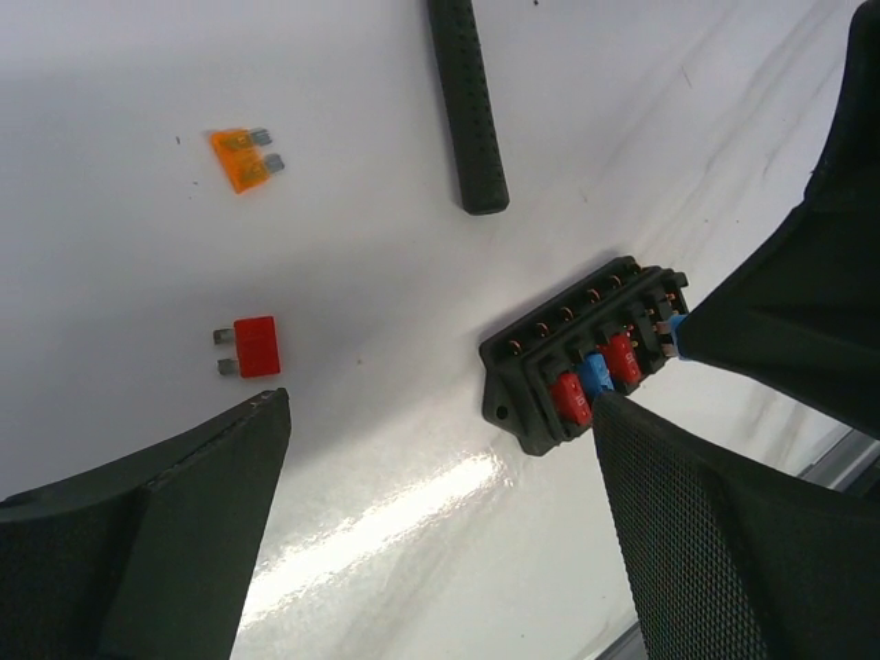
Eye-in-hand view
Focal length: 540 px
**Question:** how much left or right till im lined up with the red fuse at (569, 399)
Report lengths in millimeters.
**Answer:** 53 mm right

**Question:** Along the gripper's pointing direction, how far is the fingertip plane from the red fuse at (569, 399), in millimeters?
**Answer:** ~24 mm

